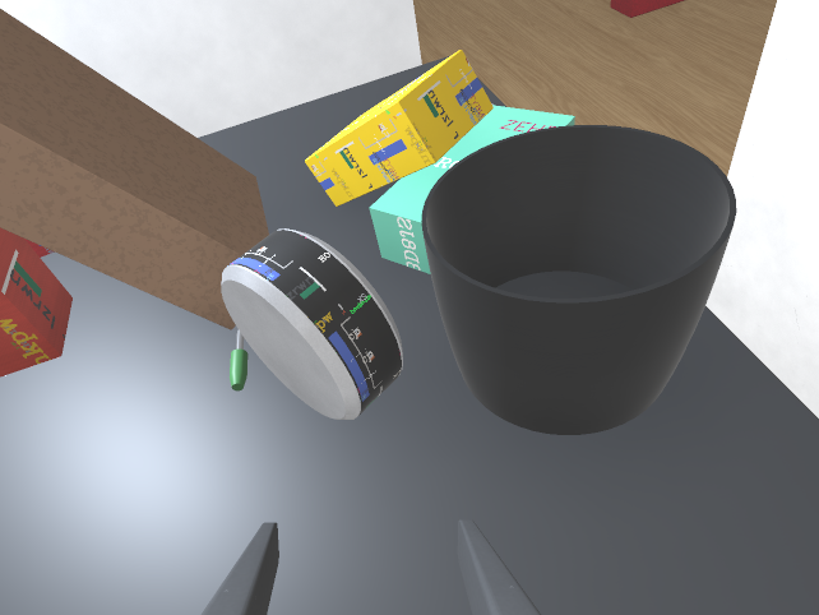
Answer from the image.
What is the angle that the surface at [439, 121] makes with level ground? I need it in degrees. Roughly 60 deg.
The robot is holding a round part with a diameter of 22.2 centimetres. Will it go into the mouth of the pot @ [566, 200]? No.
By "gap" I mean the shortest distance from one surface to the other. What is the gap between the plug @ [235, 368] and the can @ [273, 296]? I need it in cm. Roughly 1.7 centimetres.
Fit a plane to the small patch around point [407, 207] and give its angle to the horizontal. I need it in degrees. Roughly 0 deg.
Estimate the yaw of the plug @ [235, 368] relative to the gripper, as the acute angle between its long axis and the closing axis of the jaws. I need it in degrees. Roughly 84 deg.
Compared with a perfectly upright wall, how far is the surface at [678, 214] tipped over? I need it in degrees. Roughly 2 deg.
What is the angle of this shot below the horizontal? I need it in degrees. Roughly 44 deg.
